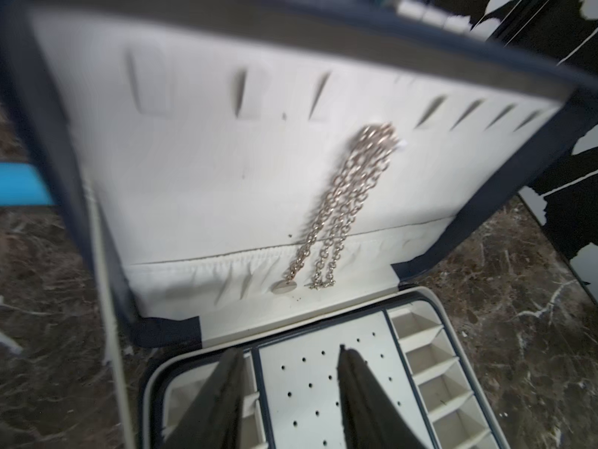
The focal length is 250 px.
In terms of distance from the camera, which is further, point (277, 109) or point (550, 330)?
point (550, 330)

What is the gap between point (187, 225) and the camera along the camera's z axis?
0.361 ft

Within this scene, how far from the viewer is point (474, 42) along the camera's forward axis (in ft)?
0.302

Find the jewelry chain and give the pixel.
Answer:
(346,202)

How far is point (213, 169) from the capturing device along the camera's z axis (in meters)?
0.094

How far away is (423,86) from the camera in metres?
0.098

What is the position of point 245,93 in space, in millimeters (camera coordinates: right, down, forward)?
(-17, -39, 78)

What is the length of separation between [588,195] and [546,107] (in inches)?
21.80

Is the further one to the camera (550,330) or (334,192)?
(550,330)

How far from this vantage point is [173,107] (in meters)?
0.074

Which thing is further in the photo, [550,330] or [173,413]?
[550,330]

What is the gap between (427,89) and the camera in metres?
0.100

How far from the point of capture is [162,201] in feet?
0.319

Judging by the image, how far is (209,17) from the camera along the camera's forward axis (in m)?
0.062

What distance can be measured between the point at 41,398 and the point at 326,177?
0.229 meters

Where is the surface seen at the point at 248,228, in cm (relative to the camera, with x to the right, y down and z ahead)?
(-2.5, 0.1, 12.3)

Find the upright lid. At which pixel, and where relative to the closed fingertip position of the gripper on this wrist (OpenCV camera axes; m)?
[210, 174], offset (-0.031, -0.066, -0.001)

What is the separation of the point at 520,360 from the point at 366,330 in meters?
0.280

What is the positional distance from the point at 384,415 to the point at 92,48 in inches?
4.27
